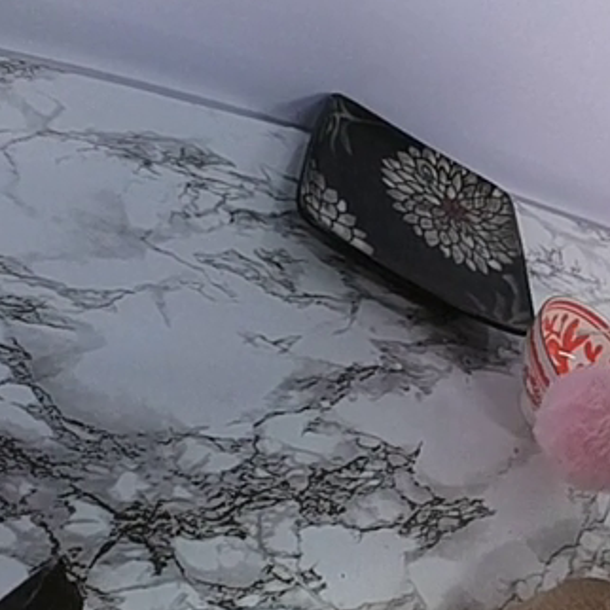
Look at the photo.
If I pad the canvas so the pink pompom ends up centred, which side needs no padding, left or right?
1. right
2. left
2
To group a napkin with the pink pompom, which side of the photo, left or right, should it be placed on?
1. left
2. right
2
